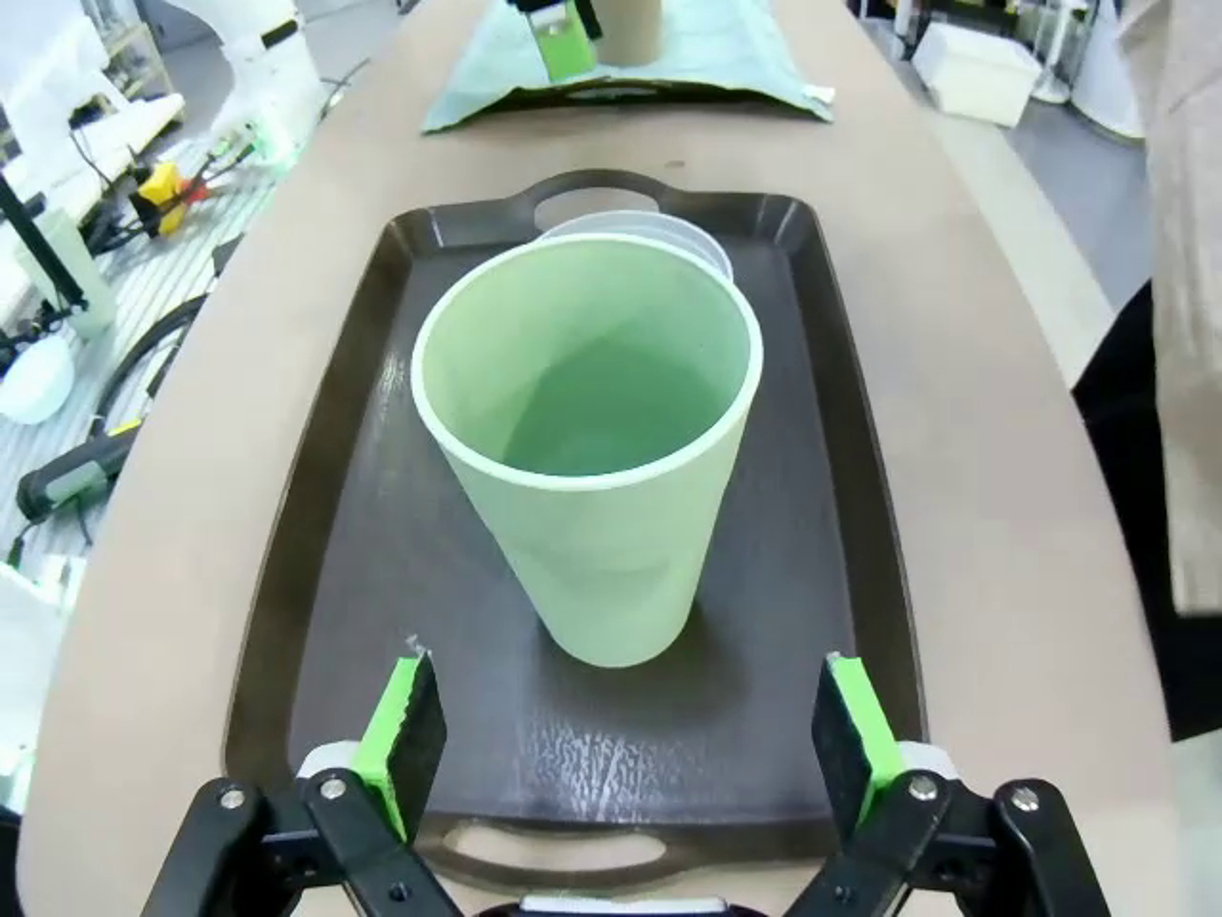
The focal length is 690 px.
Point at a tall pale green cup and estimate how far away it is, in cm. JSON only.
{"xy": [587, 367], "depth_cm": 22.7}
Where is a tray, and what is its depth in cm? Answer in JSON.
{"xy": [684, 746], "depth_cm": 26.3}
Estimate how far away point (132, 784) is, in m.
0.258
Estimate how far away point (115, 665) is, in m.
0.294
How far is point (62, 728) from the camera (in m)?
0.272
